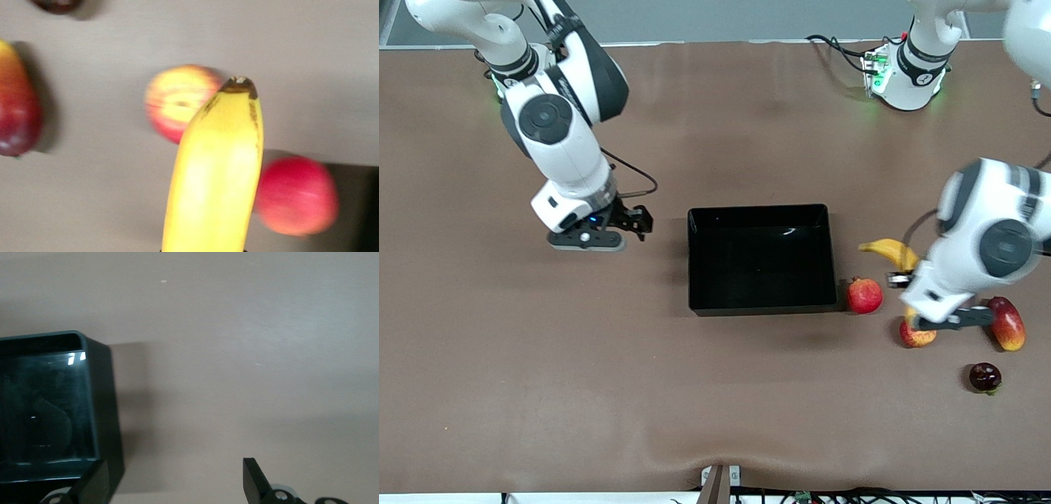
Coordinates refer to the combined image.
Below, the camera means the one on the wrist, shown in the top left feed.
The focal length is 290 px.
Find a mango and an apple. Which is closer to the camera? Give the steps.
Mango: pixel (9, 96), depth ≈ 28.4 cm
Apple: pixel (180, 101), depth ≈ 24.9 cm
Depths: 24.9 < 28.4
Closer: apple
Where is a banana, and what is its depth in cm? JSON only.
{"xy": [211, 223], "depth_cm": 11.7}
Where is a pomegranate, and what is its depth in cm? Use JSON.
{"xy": [297, 196], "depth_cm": 25.8}
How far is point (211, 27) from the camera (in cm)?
28.6
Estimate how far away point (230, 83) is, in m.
0.13
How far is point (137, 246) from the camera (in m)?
0.38
